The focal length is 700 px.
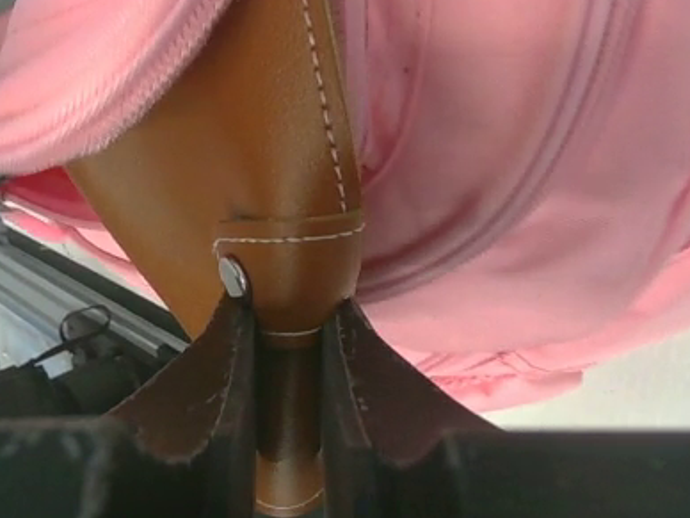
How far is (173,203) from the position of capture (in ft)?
0.450

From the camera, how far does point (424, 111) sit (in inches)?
5.69

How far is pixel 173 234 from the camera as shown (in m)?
0.142

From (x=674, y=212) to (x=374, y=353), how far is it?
10.6cm

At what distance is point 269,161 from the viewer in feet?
0.382

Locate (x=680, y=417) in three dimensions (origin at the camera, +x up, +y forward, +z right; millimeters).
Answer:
(-66, 302, 139)

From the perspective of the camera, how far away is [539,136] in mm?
144

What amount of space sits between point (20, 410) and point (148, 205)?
413 millimetres

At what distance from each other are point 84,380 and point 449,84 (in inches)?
19.18

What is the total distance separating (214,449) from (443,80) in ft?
0.328

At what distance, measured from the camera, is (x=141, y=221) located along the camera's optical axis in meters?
0.147

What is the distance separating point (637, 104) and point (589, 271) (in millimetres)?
42

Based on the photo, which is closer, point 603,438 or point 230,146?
point 603,438

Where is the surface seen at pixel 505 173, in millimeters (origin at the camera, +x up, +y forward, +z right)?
(18, 147, 34)

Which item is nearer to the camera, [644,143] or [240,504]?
[240,504]

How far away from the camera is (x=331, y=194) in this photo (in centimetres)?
11.8

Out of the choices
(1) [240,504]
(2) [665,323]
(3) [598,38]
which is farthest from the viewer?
(2) [665,323]

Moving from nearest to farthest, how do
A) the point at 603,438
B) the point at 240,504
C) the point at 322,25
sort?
the point at 603,438 → the point at 240,504 → the point at 322,25

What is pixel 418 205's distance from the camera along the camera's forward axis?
152 mm

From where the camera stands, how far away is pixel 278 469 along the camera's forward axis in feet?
0.439

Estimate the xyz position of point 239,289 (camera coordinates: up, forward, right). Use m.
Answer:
(-0.005, 0.124, -0.019)

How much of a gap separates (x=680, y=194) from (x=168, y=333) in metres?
0.445

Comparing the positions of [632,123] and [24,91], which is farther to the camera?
[632,123]
